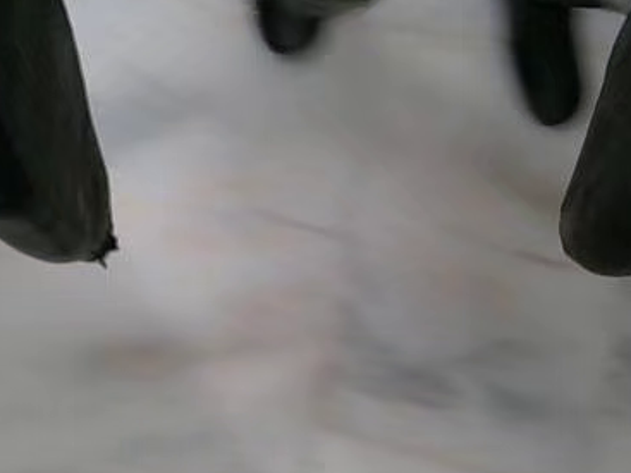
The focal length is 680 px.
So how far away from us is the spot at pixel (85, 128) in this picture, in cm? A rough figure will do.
roughly 9 cm
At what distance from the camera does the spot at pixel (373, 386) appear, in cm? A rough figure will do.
roughly 60 cm
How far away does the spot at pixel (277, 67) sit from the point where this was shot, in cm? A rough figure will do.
roughly 58 cm
